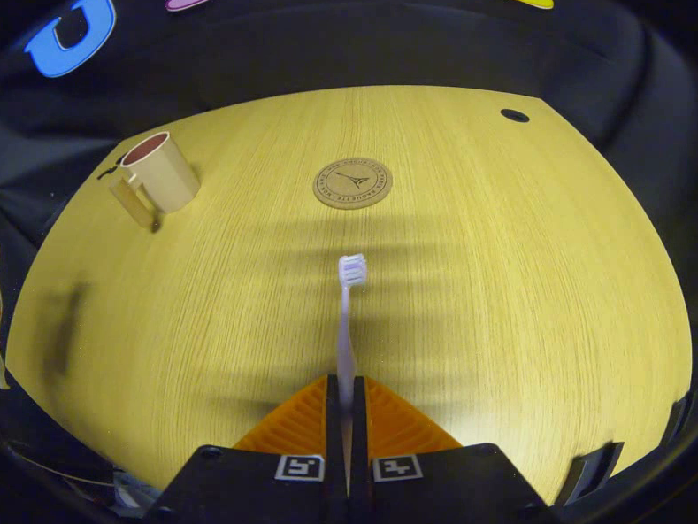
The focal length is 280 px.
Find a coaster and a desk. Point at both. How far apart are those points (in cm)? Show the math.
Coaster: at (352, 182), depth ≈ 31.0 cm
Desk: at (519, 285), depth ≈ 21.6 cm
Offset in the image plane ≈ 19.2 cm
Depth offset = 31.0 - 21.6 = 9.4 cm
Straight-line distance = √(offset in the image plane² + depth offset²) = √(19.2² + 9.4²) = 21.4 cm
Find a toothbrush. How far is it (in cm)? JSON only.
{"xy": [346, 321], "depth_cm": 16.2}
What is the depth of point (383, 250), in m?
0.26
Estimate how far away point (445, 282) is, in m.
0.23
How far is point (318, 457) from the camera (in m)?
0.07
